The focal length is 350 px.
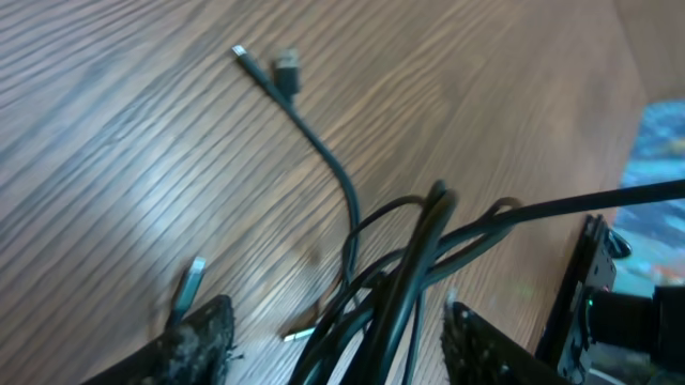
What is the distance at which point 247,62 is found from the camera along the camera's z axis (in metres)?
0.237

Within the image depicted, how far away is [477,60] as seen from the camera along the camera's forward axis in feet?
1.285

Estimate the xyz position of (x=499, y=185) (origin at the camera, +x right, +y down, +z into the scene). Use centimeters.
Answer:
(17.8, -0.9, 39.7)

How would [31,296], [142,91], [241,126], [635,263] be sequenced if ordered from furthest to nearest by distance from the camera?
[635,263] → [241,126] → [142,91] → [31,296]

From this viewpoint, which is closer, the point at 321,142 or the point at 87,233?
the point at 87,233

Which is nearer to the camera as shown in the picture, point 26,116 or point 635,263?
point 26,116

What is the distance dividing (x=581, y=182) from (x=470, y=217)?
0.275 meters

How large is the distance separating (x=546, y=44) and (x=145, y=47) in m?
0.507

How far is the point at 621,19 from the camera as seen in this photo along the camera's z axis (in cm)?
66.1

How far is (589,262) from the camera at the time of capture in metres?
0.463

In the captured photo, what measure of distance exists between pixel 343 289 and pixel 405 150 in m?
0.136

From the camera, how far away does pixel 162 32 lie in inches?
8.33

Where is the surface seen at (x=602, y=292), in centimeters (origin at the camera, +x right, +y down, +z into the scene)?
(31.2, 12.0, 41.5)

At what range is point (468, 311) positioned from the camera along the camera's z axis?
8.3cm

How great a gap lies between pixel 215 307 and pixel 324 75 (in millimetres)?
227

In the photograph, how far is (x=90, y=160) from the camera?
0.187 m

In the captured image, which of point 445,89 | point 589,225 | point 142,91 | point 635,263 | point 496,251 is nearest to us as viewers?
point 142,91

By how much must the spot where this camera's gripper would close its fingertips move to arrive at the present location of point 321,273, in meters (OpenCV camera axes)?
(-0.015, 0.026, 0.166)

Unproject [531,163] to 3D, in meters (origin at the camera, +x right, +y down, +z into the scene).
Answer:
(0.240, -0.038, 0.441)

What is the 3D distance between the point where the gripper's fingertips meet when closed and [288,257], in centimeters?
15.7

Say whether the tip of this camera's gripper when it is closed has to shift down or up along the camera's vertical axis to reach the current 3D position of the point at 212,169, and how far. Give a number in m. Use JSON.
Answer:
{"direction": "up", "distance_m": 0.049}

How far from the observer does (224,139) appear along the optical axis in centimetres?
22.8

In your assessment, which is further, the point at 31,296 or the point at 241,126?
the point at 241,126

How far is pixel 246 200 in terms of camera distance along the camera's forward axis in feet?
0.767

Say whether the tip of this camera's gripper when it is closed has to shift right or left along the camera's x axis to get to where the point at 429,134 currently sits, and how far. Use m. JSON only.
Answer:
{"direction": "right", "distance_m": 0.085}

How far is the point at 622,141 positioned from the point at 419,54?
0.518 m

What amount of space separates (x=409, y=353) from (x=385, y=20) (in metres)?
0.297
